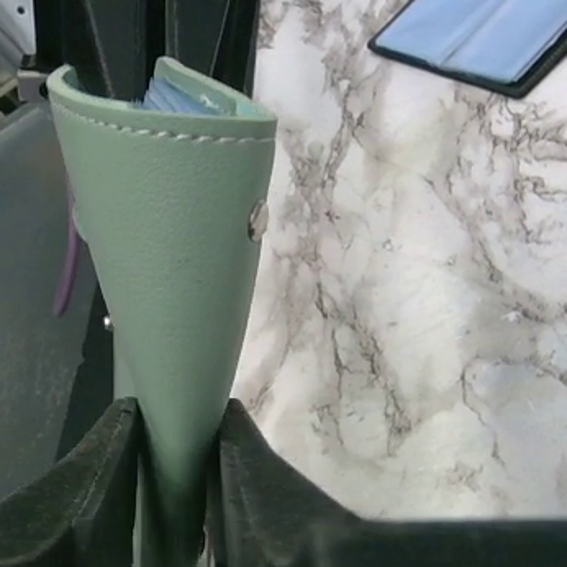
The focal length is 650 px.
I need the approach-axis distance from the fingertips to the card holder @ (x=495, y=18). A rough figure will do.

36 cm

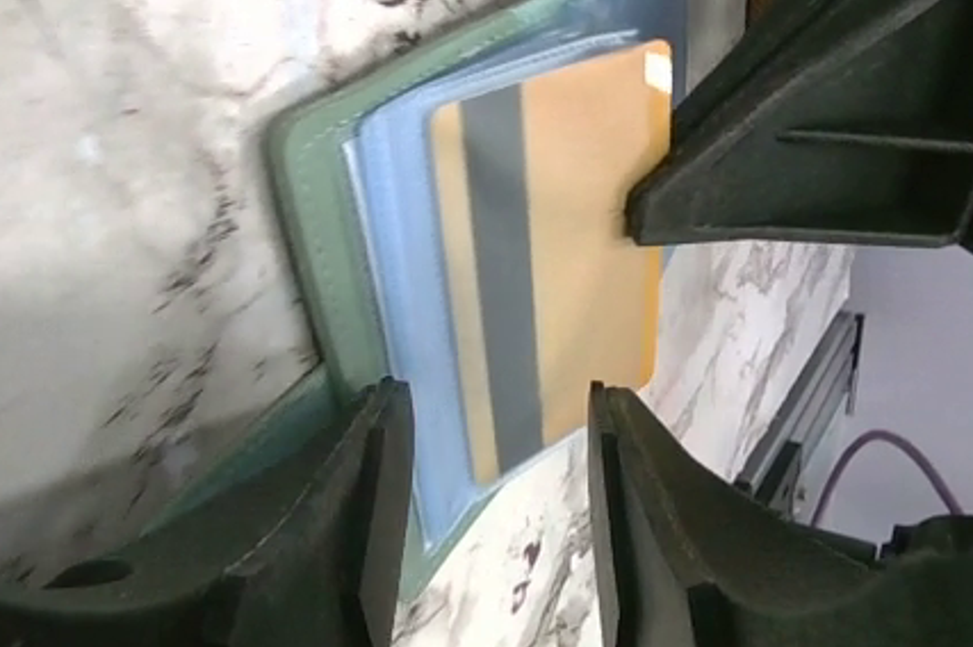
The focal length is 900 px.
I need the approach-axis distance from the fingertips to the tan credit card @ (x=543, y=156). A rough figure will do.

5 cm

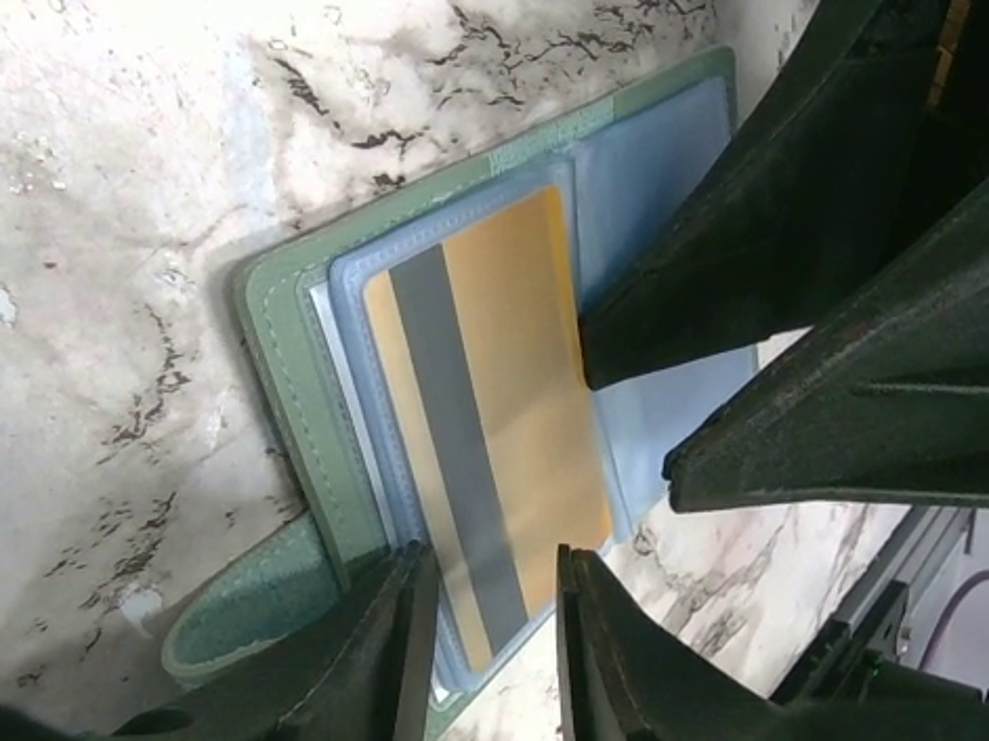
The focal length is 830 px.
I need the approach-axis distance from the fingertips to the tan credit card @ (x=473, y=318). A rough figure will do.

3 cm

